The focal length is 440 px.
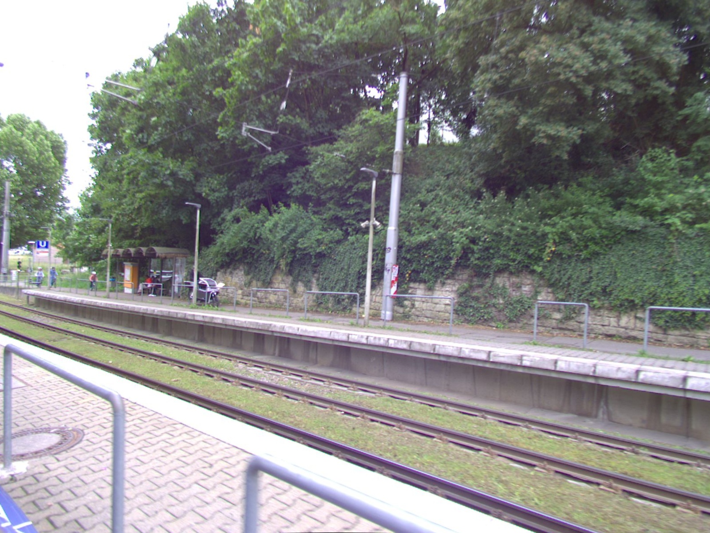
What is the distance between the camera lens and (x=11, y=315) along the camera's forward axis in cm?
2500

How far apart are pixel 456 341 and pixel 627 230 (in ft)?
15.9

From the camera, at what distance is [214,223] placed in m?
22.2

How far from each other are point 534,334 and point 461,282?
96.5 inches

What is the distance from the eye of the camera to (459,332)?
1180cm

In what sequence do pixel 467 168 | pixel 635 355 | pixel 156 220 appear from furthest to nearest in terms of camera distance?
pixel 156 220
pixel 467 168
pixel 635 355

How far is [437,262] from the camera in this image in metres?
13.5

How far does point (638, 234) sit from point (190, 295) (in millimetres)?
16919

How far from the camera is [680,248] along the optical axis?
387 inches

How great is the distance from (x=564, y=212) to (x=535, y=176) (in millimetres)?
1915

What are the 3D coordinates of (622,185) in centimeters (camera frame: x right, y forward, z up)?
(662, 1124, 194)

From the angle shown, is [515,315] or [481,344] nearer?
[481,344]

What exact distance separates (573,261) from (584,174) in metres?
2.86

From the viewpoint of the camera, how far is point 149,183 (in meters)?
20.4

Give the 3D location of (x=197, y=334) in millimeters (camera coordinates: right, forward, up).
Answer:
(-5948, 16504, -2484)

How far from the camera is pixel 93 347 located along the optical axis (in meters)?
15.1

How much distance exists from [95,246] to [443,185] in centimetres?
2773

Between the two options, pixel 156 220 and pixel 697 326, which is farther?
pixel 156 220

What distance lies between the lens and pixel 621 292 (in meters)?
10.4

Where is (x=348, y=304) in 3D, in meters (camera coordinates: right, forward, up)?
(-0.24, 15.63, -1.30)

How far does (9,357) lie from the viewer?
7.28 meters

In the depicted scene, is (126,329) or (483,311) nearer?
(483,311)

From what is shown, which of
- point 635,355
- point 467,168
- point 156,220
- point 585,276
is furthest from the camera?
point 156,220
